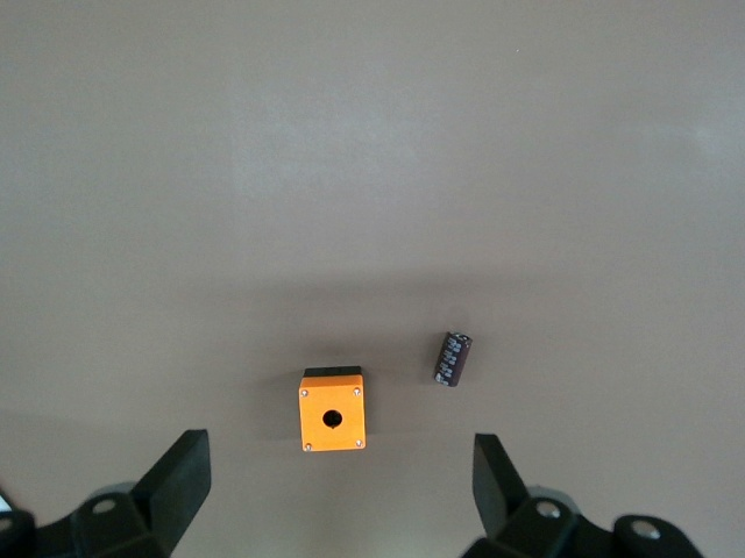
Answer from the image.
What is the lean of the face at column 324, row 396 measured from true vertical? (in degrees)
84 deg

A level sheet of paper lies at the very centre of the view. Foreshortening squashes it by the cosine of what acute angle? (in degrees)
10 deg

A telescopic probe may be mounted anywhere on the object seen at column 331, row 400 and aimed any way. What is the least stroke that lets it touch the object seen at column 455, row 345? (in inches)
3.5 inches

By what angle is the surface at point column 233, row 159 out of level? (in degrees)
0 deg

